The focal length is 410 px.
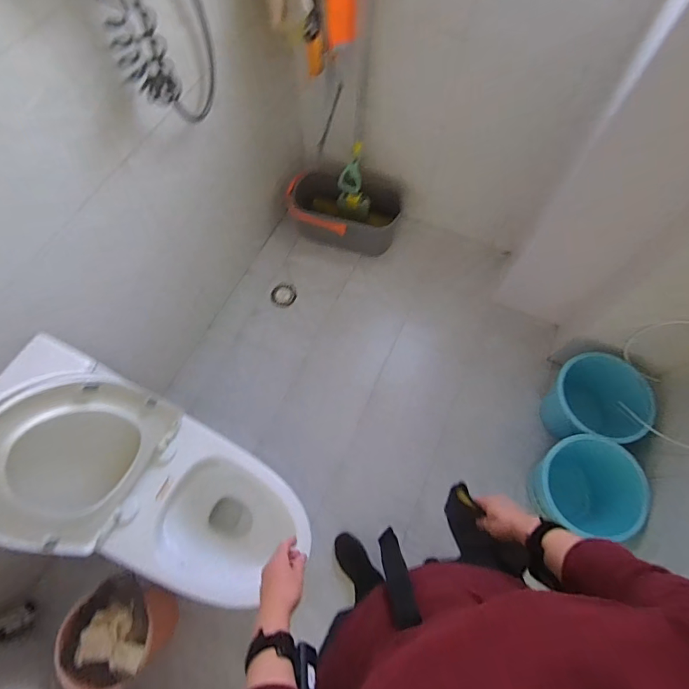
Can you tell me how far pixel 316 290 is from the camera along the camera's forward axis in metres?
1.65

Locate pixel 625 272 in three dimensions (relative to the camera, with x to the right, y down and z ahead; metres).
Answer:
(0.869, -0.223, 1.274)

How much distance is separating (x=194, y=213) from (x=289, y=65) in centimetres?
61.2

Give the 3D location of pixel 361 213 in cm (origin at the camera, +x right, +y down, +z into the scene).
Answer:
(7.1, -53.1, 167.4)

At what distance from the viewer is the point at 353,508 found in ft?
4.42

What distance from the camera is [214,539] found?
1087 millimetres

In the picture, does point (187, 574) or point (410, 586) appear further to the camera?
point (187, 574)

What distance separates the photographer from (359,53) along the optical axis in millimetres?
1249

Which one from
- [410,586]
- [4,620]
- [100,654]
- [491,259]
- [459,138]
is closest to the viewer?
[410,586]

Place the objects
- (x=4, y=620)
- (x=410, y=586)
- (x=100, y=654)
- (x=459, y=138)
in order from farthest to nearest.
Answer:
(x=459, y=138) > (x=4, y=620) > (x=100, y=654) > (x=410, y=586)

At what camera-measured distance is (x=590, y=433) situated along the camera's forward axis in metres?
1.23

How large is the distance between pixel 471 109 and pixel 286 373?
1.10m

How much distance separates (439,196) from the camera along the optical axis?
5.212ft

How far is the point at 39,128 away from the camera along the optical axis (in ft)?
2.61

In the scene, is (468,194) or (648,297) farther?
(468,194)

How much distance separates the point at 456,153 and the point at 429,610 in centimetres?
145.5

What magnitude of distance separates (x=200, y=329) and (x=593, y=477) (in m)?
1.37

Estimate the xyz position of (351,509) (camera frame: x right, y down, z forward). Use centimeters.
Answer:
(2.2, 54.0, 134.6)

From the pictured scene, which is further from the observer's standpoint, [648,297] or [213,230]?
[213,230]

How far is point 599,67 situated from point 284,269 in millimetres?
1172

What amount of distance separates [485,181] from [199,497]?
1400mm

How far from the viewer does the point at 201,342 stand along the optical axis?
1563mm

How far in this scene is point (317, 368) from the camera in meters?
1.53
